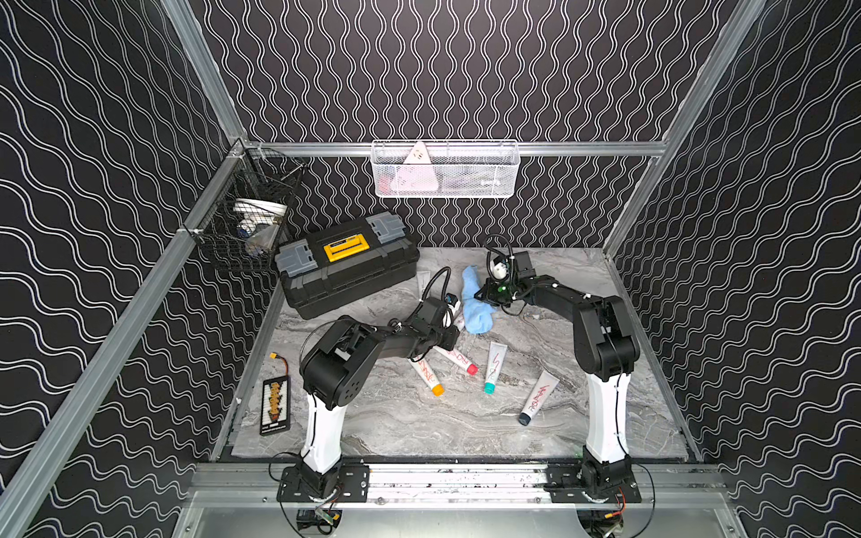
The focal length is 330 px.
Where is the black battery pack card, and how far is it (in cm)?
(276, 419), 83.9 cm
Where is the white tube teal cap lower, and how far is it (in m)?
(497, 351), 0.962 m
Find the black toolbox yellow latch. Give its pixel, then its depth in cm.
(343, 266), 96.3 cm
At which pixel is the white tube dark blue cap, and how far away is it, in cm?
(547, 381), 91.0 cm
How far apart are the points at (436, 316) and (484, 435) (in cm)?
32.1
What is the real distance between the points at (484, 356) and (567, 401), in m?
0.244
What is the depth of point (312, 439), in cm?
60.3
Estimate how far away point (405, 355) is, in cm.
71.5
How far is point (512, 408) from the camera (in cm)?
87.2
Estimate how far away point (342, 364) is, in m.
0.541
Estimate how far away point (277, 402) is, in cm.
86.0
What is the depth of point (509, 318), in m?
1.044
